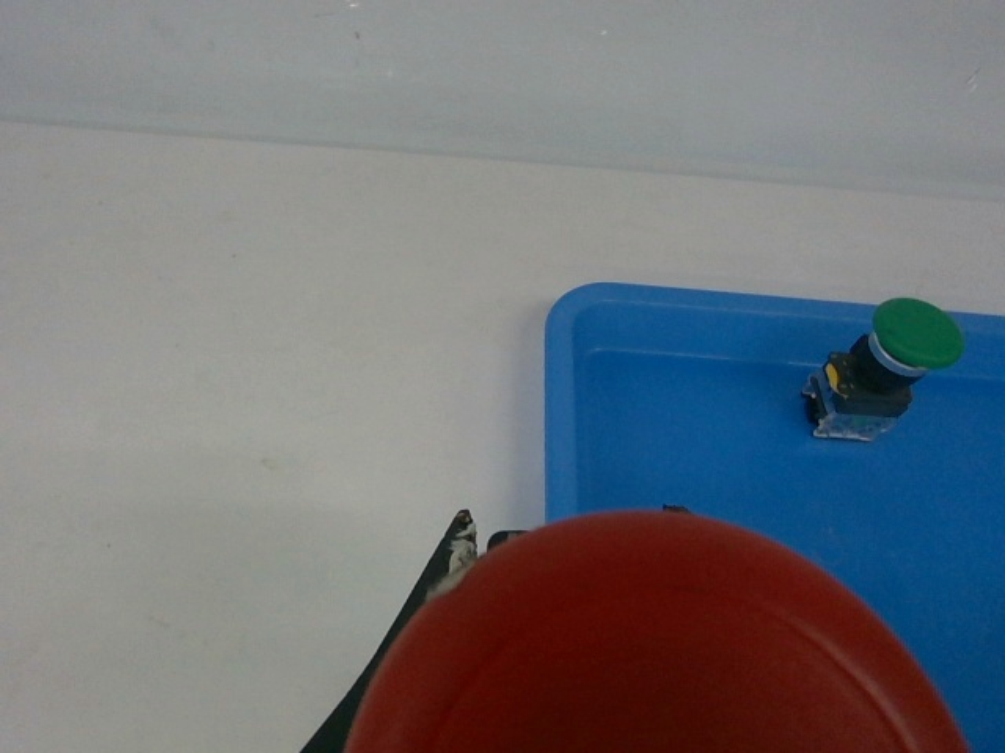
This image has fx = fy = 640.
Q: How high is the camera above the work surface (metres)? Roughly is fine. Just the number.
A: 0.28
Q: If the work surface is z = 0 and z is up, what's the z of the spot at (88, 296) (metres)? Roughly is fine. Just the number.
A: 0.00
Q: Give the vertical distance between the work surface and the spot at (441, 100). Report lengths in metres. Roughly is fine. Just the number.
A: 0.02
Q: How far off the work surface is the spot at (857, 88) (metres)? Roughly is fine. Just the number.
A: 0.06
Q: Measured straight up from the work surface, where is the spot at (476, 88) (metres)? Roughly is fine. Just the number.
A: 0.03
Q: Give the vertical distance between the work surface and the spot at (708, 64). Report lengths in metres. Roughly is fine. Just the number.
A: 0.06
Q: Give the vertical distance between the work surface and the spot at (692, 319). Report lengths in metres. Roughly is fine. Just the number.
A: 0.03
